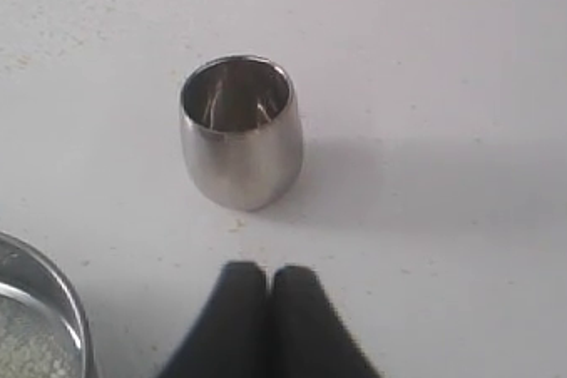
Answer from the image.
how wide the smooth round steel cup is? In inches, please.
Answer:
2.8 inches.
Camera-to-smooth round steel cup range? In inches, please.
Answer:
18.2 inches.
